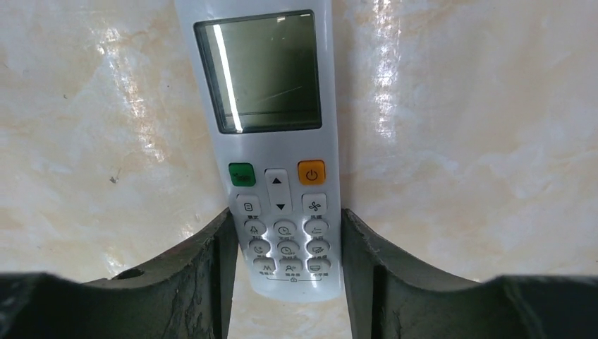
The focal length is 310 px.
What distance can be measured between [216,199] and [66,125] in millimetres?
70

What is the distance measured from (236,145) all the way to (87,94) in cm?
6.7

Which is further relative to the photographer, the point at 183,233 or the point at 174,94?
the point at 183,233

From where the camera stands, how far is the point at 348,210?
0.137 metres

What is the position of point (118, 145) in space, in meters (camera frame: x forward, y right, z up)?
(0.133, -0.080, 0.011)

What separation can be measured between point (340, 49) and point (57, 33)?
0.103m

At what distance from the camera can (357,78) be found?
117 millimetres

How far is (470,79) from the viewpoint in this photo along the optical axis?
4.58 inches

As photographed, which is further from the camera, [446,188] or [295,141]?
[446,188]

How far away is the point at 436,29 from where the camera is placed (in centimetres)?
10.8

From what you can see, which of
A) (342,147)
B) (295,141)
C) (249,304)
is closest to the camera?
(295,141)

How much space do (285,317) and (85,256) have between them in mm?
122

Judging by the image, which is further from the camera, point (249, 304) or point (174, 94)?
point (249, 304)

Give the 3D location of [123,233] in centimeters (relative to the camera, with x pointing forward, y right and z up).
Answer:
(15.9, -9.3, -3.2)

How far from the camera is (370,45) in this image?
111mm

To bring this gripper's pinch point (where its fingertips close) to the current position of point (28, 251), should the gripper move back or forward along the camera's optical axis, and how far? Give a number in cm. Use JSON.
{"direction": "forward", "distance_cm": 1.8}

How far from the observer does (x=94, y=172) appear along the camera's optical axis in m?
0.140

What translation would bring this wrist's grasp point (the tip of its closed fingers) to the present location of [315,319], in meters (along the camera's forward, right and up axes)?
(0.046, 0.014, -0.074)

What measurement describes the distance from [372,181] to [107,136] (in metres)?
0.119

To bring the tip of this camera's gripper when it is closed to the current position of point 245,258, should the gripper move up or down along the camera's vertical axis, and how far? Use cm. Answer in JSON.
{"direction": "down", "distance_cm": 1.9}

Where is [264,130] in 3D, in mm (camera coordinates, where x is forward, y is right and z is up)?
(106, -12, 14)

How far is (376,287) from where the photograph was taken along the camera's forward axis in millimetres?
76

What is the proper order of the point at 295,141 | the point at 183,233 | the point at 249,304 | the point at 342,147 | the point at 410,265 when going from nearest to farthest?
the point at 410,265, the point at 295,141, the point at 342,147, the point at 183,233, the point at 249,304

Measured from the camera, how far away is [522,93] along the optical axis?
119 mm

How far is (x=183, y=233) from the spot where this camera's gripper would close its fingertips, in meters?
0.058

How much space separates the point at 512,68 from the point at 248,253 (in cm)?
13.0

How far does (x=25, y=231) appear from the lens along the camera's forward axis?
0.522 feet
